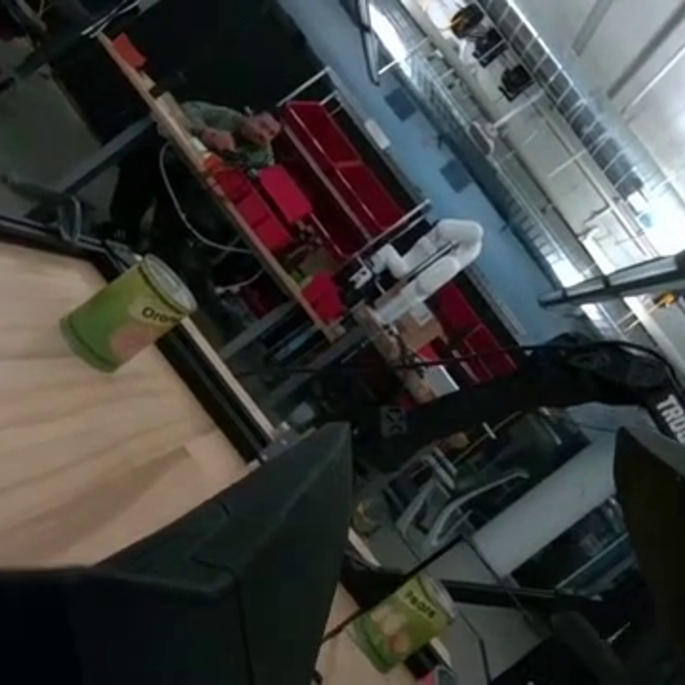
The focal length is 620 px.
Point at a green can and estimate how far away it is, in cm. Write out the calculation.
Pixel: (141, 305)
Opposite edges: (104, 286), (149, 345)
Apparent size = sqrt((149 - 104)**2 + (345 - 286)**2) = 74 px
Physical size ~ 6.7 cm
Depth = focal length * physical size / apparent size = 620 * 6.7 / 74 = 56.1 cm
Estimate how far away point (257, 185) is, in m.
3.291
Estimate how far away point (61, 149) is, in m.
3.969
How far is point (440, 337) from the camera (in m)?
3.498
